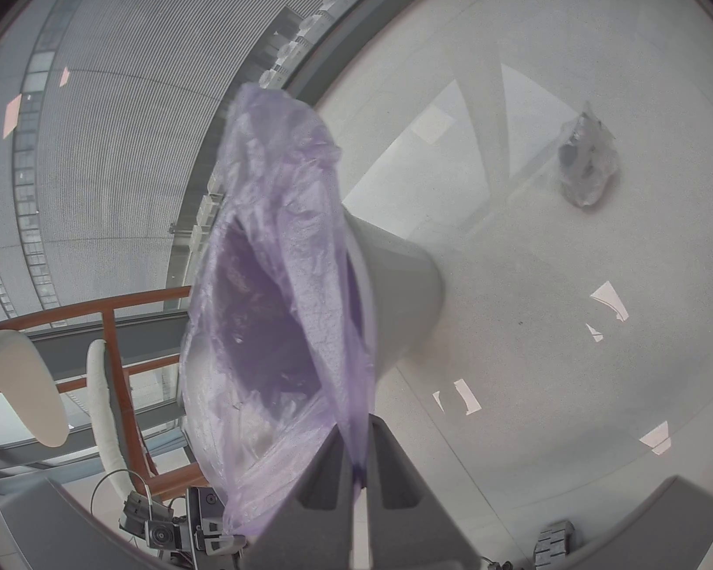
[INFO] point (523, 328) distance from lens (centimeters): 25.7
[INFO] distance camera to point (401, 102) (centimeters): 33.5
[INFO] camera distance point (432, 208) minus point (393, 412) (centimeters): -5.7
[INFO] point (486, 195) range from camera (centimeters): 27.6
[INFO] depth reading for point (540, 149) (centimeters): 22.5
